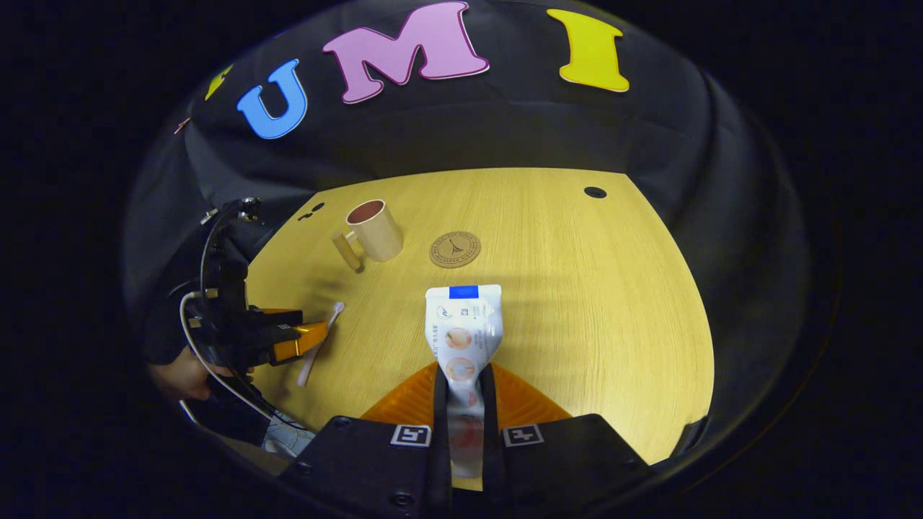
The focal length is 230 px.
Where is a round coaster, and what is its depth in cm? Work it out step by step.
Location: (453, 251)
Edges: (430, 249), (479, 249)
Size in the image = 479 - 430 = 49 px
Physical size: about 8.6 cm
Depth = focal length * physical size / size in the image = 230 * 8.6 / 49 = 40.4 cm
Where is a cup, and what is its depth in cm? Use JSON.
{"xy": [370, 220], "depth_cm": 34.7}
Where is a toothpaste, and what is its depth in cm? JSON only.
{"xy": [463, 334], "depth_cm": 12.6}
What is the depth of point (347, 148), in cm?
55.3
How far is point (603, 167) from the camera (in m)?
0.490
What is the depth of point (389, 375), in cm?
25.8
